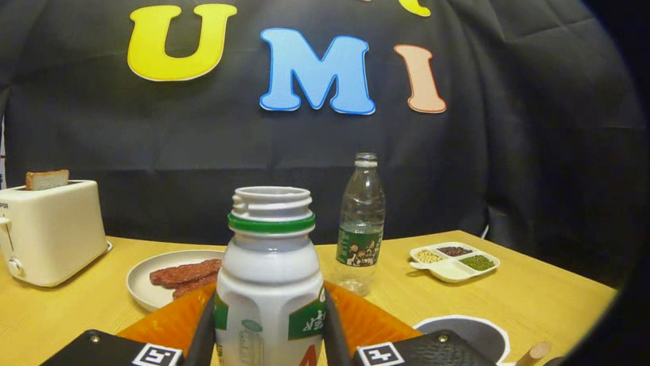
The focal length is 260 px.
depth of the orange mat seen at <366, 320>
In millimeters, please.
~99 mm
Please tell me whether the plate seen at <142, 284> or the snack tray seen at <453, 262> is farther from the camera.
the snack tray
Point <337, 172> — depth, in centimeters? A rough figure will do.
~72 cm
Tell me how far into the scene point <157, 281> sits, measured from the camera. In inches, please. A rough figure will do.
~9 in
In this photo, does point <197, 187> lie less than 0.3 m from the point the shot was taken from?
no
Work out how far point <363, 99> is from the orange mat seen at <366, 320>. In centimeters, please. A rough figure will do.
~74 cm
